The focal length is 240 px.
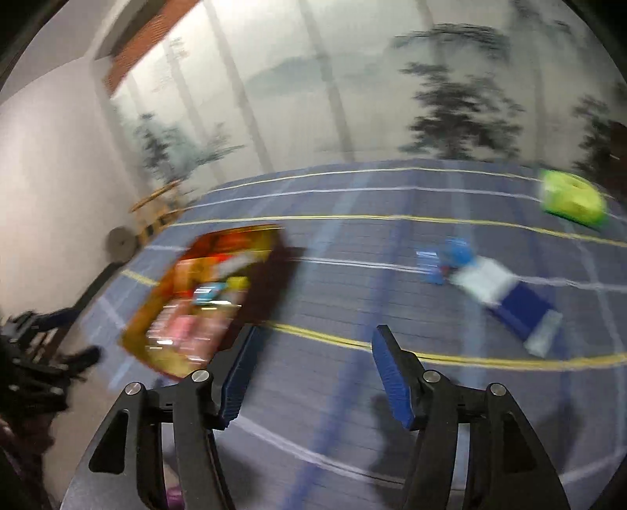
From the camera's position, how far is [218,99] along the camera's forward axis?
3.584 feet

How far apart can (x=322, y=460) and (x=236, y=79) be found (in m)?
1.48

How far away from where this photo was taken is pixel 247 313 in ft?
0.76

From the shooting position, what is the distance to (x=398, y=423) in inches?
5.83

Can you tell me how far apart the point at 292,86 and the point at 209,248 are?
0.99 meters

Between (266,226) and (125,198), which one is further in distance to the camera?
(125,198)

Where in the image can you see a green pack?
(572, 198)

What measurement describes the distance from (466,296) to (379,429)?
15.7cm

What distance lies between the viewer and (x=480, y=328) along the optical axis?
18.3 centimetres

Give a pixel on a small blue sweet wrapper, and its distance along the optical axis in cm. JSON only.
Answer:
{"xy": [460, 251], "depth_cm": 24.3}

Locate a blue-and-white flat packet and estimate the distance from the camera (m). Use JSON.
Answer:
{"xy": [506, 294], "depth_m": 0.182}

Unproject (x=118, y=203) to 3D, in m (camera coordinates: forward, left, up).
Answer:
(2.271, 2.517, 0.808)

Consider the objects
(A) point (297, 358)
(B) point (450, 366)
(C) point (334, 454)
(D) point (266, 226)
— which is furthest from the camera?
(D) point (266, 226)

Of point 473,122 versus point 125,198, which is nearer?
point 473,122

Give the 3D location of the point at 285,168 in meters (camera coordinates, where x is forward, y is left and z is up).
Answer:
(1.276, 0.164, 0.549)

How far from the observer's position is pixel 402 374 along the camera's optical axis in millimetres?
75

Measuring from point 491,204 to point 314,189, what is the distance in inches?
14.42

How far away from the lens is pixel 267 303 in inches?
10.47

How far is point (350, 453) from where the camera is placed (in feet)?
0.46

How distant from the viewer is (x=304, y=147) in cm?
114.6
